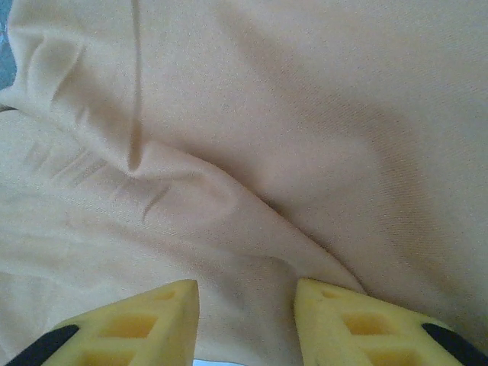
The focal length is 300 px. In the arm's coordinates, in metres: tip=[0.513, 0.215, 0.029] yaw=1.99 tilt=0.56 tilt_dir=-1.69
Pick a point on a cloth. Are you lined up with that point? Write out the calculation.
Cloth: at (249, 146)
Spot straight below the gripper: (256, 284)
Offset right in the image ≈ -0.003 m
Offset up in the image ≈ 0.045 m
Image right, in the arm's axes = (cos(yaw), sin(yaw)) = (cos(1.99), sin(1.99)) = (-0.407, 0.913)
Image up, in the arm's axes = (-sin(yaw), cos(yaw)) = (-0.913, -0.407)
Move = offset right × image right + offset up × image up = -0.003 × (-0.407, 0.913) + 0.045 × (-0.913, -0.407) = (-0.040, -0.021) m
New position = tip + move = (0.513, 0.215) + (-0.040, -0.021) = (0.473, 0.194) m
Length of the move = √((-0.040)² + (-0.021)²) = 0.045 m
Lined up (within 0.02 m)? 0.045 ≥ 0.02, so no
